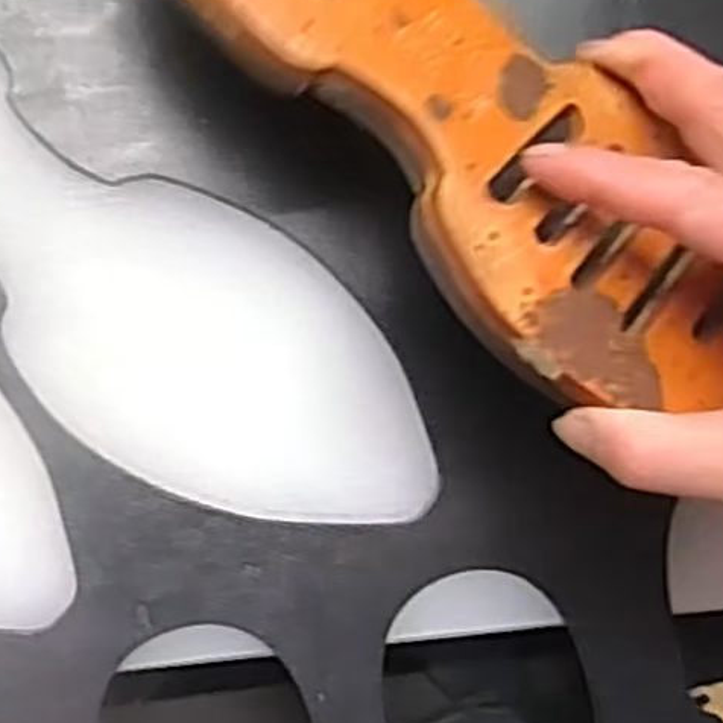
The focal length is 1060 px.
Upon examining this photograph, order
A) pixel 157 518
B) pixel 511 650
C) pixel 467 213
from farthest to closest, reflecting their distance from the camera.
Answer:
pixel 511 650 > pixel 157 518 > pixel 467 213

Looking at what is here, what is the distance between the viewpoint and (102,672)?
34.9cm

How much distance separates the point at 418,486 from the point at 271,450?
5.4 centimetres

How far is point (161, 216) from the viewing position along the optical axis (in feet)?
1.201

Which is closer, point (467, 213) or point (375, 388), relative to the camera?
point (467, 213)

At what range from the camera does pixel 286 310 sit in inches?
14.78

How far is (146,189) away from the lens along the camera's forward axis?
0.366 meters

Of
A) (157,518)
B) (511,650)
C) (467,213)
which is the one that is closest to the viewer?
(467,213)

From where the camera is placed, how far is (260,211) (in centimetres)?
37.5

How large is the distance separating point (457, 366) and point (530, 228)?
2.92 inches

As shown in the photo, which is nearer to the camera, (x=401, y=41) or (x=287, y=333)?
(x=401, y=41)

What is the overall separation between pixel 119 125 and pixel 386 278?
10.9cm

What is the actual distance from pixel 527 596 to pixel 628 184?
154 mm

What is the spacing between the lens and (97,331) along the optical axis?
36.0 centimetres

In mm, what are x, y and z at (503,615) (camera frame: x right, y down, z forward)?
(49, 91, 386)

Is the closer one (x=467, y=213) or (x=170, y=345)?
(x=467, y=213)

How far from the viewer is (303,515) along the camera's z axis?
14.62 inches

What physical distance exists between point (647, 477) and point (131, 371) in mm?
171

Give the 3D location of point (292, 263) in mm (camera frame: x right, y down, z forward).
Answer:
(-25, -35, 377)

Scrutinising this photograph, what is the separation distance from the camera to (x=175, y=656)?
1.182 feet

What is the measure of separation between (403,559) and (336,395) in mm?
63

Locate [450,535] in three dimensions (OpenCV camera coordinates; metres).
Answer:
(0.031, 0.062, 0.385)

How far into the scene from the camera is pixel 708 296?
1.125 ft
